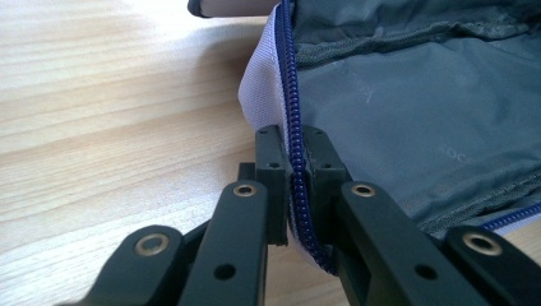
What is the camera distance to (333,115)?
0.594 feet

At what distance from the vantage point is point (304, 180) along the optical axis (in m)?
0.089

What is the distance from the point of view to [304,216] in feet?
0.282

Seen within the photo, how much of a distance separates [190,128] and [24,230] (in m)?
0.089

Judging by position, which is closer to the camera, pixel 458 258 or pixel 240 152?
pixel 458 258

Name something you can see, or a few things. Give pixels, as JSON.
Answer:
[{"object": "pouch", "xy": [408, 109]}]

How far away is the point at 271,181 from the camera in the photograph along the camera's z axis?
0.271 ft

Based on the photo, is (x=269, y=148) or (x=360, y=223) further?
(x=269, y=148)

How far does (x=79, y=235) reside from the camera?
12.7 centimetres

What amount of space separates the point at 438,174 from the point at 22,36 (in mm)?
270

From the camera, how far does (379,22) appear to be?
20.5cm

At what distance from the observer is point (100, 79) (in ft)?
0.539

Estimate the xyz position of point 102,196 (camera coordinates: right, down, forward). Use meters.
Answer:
(-0.083, 0.022, 0.136)

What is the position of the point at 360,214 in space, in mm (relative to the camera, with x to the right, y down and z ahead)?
(22, 15, 67)

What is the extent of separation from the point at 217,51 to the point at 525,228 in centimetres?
24.0

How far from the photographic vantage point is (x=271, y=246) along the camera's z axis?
143 millimetres

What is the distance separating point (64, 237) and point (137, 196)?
0.113 feet

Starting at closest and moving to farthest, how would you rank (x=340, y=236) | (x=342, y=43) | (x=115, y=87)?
(x=340, y=236)
(x=115, y=87)
(x=342, y=43)
